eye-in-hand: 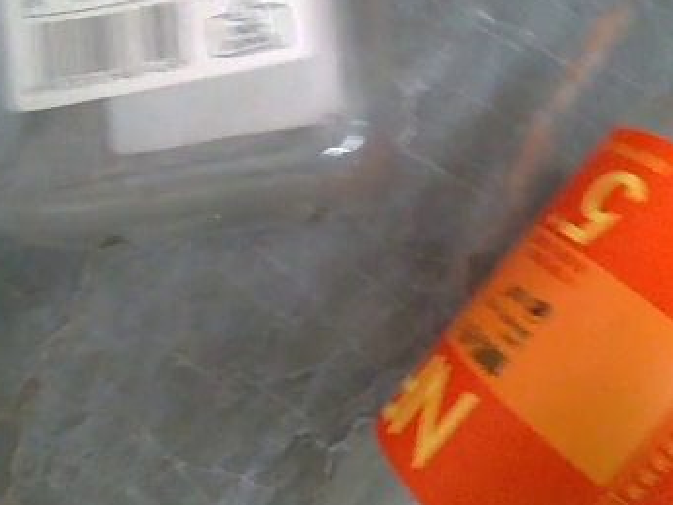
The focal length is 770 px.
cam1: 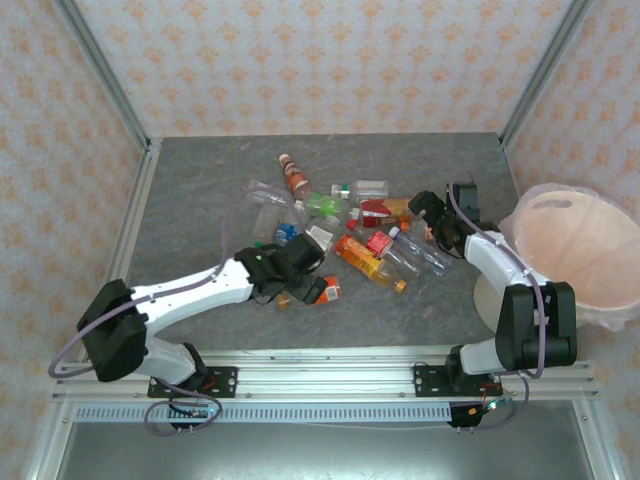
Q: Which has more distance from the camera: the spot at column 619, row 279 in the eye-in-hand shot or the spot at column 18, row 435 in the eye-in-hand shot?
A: the spot at column 18, row 435 in the eye-in-hand shot
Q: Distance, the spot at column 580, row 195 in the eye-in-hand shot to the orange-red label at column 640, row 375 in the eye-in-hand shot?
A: approx. 0.034 meters
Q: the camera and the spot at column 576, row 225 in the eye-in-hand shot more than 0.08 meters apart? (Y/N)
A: Y
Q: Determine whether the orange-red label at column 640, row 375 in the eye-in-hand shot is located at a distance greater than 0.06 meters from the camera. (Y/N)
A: Y
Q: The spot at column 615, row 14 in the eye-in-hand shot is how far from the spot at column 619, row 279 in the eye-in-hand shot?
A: approx. 0.088 meters
